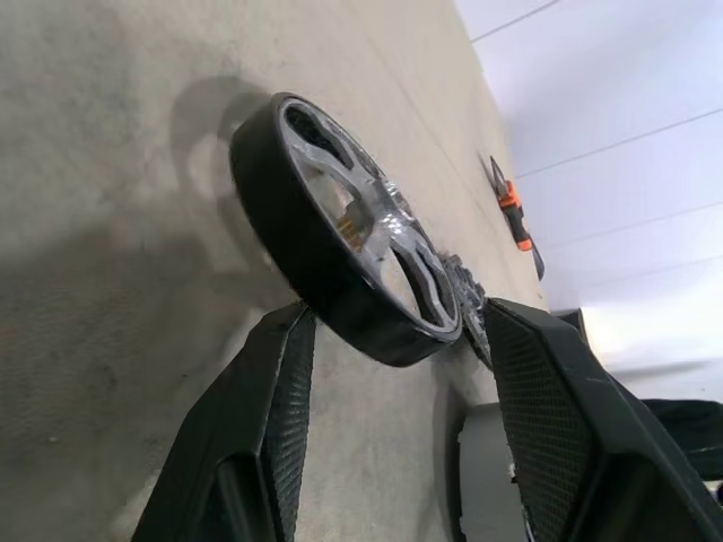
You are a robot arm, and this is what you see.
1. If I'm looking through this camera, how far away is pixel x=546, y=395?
around 7.2 centimeters
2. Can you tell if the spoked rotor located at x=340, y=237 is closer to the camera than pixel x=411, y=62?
yes
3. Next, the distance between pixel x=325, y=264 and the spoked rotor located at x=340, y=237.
around 0.7 centimeters
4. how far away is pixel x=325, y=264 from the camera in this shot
around 9.7 centimeters
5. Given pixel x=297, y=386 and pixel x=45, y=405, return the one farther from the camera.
pixel x=297, y=386
